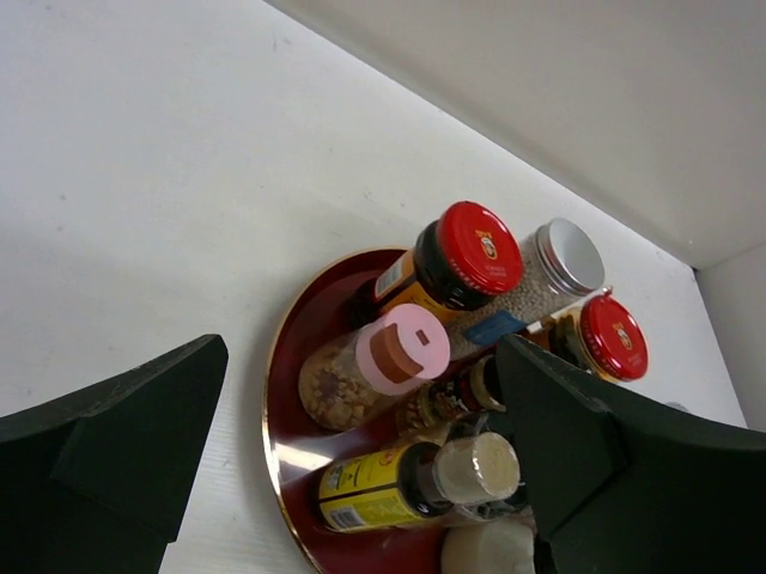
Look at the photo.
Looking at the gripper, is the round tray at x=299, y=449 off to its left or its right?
left
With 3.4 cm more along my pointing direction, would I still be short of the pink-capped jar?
yep
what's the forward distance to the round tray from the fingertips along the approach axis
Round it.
4 cm
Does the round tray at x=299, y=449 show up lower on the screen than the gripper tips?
yep
